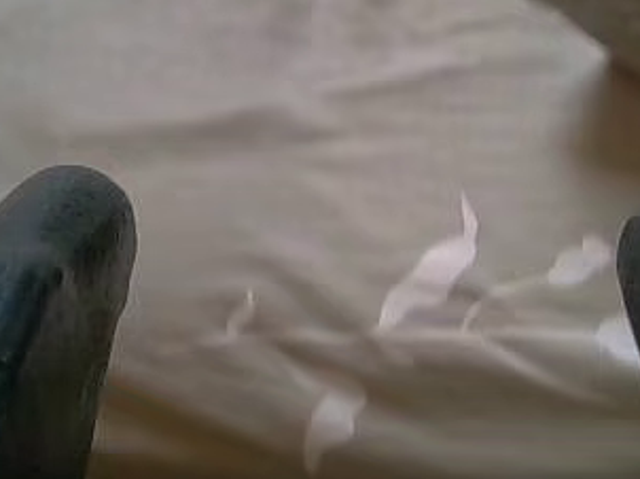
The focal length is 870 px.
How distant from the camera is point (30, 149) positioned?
0.418 meters

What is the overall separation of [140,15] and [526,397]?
0.863 feet

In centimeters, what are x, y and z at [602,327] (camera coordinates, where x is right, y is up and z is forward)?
(12.3, -3.8, 37.5)

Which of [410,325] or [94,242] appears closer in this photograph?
[94,242]

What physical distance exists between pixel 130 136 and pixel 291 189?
0.277 feet

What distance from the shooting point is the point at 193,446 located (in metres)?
0.403

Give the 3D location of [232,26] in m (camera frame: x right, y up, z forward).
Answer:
(-0.045, 0.107, 0.424)

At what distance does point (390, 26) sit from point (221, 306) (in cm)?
15.9

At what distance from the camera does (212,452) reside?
40.3 cm

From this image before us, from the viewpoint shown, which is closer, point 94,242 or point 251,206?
point 94,242

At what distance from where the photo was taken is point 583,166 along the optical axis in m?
0.392

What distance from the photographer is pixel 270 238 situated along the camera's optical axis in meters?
0.398

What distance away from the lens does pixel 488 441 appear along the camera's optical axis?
38.5 centimetres

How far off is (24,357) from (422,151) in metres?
0.346

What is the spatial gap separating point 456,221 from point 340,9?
122 mm

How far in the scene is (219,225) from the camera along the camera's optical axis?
1.317 ft

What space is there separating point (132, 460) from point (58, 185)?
34.0 cm

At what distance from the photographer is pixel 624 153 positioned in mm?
391

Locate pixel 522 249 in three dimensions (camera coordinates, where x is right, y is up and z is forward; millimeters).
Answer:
(90, -4, 386)

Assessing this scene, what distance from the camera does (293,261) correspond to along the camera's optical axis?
15.54 inches
